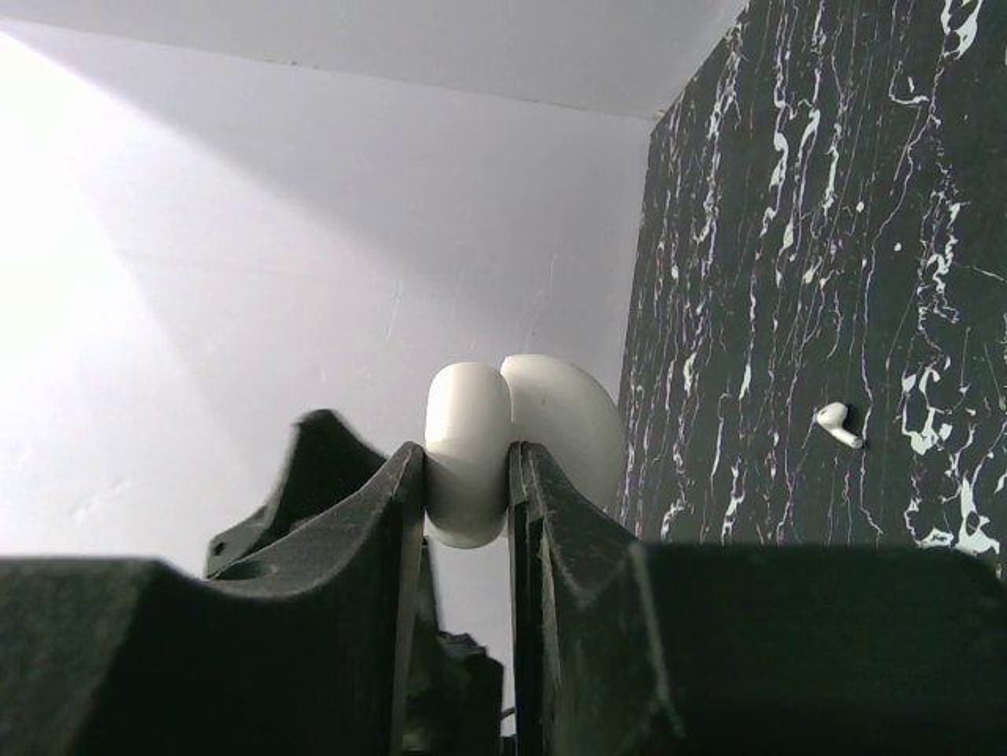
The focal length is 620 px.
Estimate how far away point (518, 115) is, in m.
0.871
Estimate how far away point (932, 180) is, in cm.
30.0
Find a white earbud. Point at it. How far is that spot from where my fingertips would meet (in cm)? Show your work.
Where the fingertips would meet: at (470, 453), depth: about 14.9 cm
White earbud: at (829, 416), depth: about 34.4 cm
Ahead = object depth - fingertip depth = 34.4 - 14.9 = 19.5 cm
Right of the fingertips: about 19.0 cm
Down from the fingertips: about 0.1 cm
Straight-line distance = sqrt(ahead^2 + right^2 + down^2) = sqrt(19.5^2 + 19.0^2 + 0.1^2) = 27.2 cm
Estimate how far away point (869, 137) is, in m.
0.355
